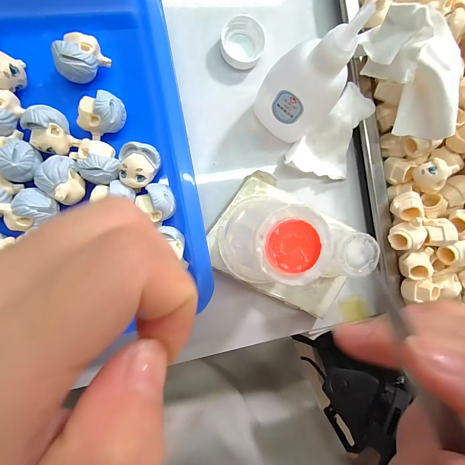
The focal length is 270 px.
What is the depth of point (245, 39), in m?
0.183
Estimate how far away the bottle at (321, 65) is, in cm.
15.2
